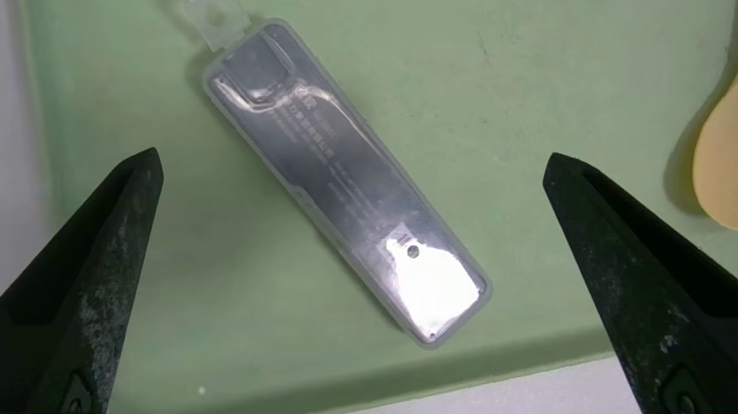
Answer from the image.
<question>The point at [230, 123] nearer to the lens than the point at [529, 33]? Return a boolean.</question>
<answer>true</answer>
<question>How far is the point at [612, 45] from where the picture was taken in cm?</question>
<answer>It's about 21.5 cm away.</answer>
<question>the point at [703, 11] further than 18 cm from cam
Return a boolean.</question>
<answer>true</answer>
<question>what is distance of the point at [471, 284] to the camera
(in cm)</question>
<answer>It's roughly 18.9 cm from the lens.</answer>
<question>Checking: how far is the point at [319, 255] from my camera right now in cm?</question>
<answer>The depth is 18.8 cm.</answer>
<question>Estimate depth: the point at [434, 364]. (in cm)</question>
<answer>20.5 cm, roughly.</answer>
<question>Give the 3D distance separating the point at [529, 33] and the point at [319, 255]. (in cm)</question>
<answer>Approximately 11.8 cm.</answer>
